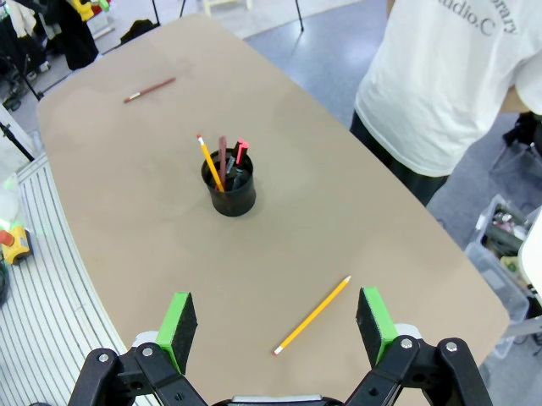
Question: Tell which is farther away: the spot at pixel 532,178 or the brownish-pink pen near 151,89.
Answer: The spot at pixel 532,178.

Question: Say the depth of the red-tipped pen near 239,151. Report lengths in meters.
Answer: 0.476 m.

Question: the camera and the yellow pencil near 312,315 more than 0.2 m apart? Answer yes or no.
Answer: Yes.

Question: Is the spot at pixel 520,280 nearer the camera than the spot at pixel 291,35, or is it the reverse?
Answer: The spot at pixel 520,280.

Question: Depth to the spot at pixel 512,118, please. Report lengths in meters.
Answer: 1.925 m.

